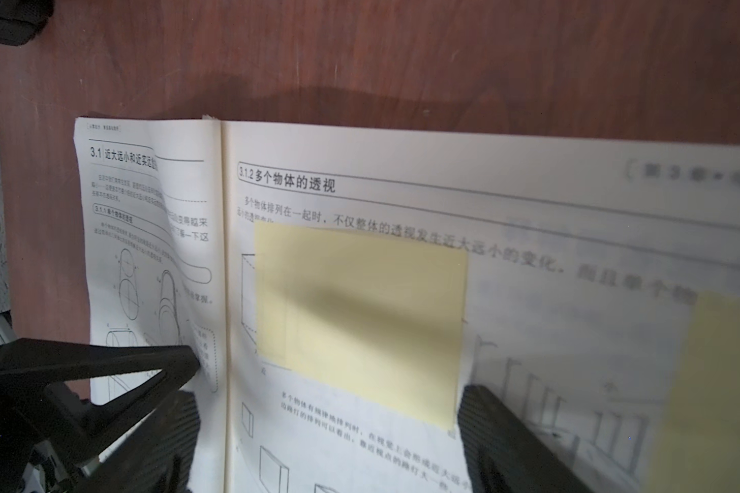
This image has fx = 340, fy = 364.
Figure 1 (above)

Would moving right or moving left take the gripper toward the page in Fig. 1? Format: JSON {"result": "left"}
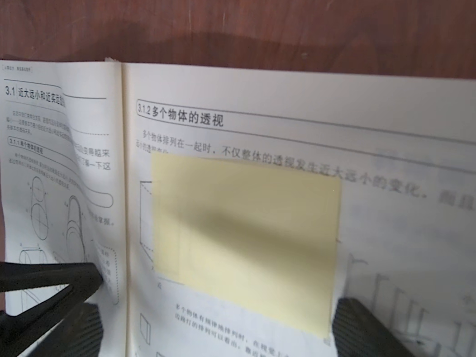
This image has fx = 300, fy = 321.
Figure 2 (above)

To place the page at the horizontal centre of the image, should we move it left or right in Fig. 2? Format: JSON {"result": "right"}
